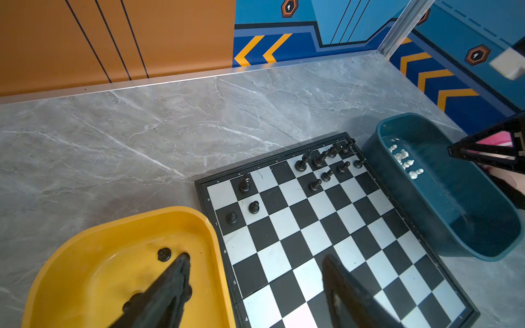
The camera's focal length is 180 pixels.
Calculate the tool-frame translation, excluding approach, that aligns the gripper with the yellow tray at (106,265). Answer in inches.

7.1 in left, 4.8 in down.

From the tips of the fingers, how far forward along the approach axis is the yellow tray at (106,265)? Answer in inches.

3.5 in.

